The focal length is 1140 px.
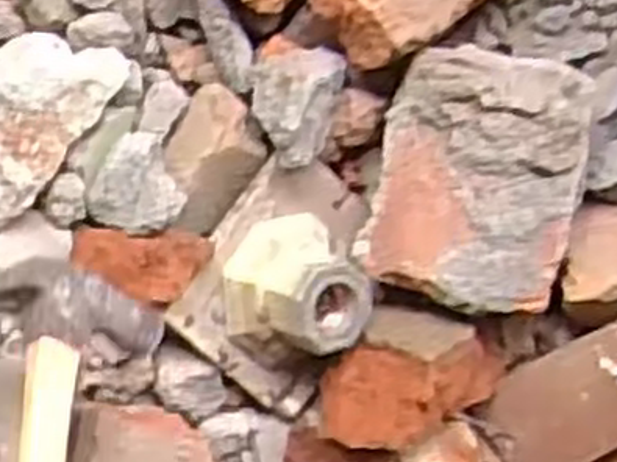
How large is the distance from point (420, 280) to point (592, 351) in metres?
0.104

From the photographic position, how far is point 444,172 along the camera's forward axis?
26.10 inches

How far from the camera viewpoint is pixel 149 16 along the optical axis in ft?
2.198

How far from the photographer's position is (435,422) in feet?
2.181

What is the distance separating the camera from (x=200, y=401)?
67.7 cm

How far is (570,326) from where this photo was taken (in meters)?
0.711

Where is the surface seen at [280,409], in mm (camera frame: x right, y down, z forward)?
(-18, 107, 702)

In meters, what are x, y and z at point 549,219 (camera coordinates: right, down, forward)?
(0.129, -0.008, 0.660)

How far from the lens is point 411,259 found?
66.3cm

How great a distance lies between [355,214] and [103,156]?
0.157 metres

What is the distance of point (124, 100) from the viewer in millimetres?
667

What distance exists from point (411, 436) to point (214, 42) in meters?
0.248

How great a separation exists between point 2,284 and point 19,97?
145 millimetres

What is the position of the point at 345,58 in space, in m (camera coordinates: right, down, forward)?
(0.021, -0.102, 0.678)

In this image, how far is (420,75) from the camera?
0.660 m

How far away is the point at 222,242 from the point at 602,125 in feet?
0.761

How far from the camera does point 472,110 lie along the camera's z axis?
65.6 centimetres
